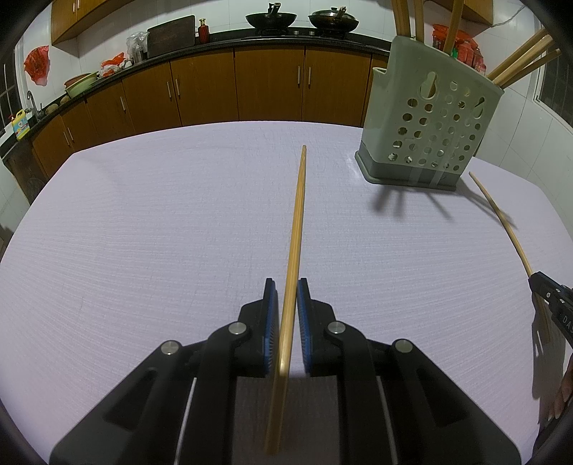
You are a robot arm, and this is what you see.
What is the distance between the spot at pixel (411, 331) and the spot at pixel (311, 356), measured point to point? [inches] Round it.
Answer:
3 inches.
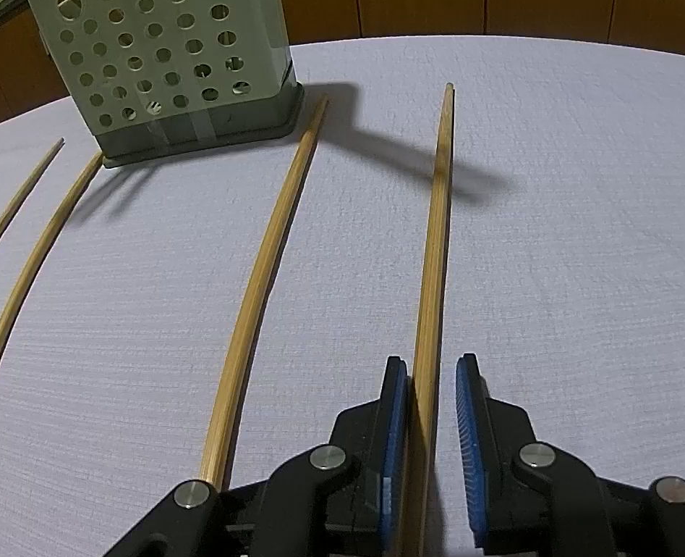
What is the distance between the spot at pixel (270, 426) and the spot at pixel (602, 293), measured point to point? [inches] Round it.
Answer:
5 inches.
